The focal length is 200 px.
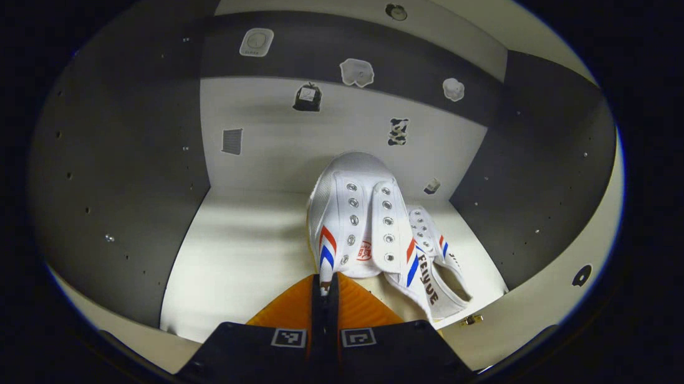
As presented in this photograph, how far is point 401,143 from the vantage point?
30.7cm

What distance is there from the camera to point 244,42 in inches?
6.20

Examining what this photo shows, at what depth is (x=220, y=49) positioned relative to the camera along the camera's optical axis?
0.505 ft

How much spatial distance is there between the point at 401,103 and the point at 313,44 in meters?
0.156

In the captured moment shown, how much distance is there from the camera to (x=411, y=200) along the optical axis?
39.8cm

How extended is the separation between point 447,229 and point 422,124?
0.228 meters

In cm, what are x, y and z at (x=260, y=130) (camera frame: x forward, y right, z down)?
(25.1, -11.3, -9.8)

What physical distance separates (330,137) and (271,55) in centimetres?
15.7

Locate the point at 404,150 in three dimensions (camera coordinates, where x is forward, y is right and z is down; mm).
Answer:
(318, 107, -77)

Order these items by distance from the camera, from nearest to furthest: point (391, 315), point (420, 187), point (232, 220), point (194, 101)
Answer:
point (391, 315) → point (194, 101) → point (232, 220) → point (420, 187)

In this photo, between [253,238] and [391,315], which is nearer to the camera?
[391,315]

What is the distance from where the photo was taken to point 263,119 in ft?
0.792

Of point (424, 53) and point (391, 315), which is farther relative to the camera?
point (424, 53)

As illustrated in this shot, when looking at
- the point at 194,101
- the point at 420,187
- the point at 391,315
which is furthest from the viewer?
the point at 420,187

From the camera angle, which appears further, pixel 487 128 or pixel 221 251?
pixel 487 128

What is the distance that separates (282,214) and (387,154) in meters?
0.201

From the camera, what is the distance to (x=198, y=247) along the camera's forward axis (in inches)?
7.99

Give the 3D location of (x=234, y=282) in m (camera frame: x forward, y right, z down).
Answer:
(0.184, -0.121, 0.122)

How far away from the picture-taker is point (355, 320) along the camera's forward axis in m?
0.080

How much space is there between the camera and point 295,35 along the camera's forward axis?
16.7 cm

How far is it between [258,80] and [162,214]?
22.0 cm

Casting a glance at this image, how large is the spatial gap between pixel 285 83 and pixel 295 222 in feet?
0.730

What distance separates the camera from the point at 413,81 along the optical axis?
23.6cm
